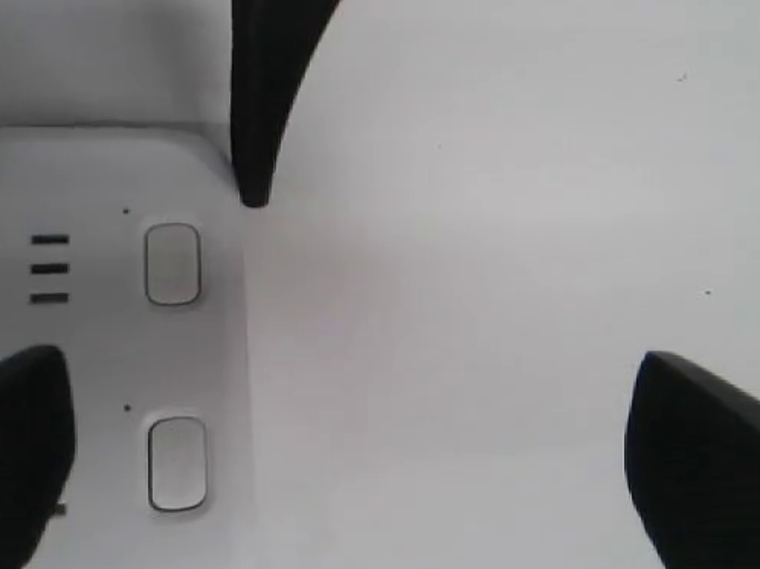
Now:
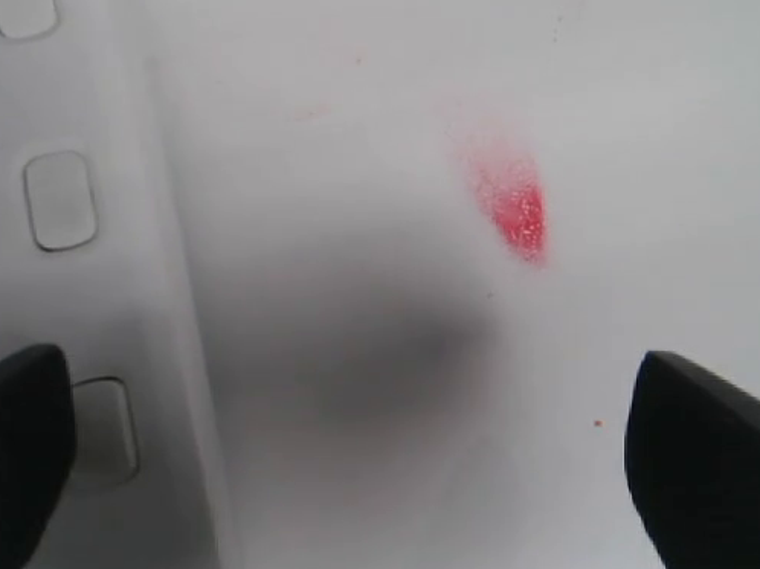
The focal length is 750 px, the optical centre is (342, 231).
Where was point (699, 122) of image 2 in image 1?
out of view
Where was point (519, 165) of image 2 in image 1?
out of view
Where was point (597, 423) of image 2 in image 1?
out of view
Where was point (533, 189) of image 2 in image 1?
out of view
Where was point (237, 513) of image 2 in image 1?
out of view
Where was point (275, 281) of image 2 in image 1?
out of view
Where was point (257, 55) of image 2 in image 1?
out of view
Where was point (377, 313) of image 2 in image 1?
out of view
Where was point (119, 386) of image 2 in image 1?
out of view
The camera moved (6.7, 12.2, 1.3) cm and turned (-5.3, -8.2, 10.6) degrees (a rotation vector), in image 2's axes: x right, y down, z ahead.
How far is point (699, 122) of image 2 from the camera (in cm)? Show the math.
In image 1: out of view, so can't triangulate
Depth ≈ 17.3 cm
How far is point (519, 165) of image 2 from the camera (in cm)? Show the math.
In image 1: out of view, so can't triangulate
Depth ≈ 17.1 cm
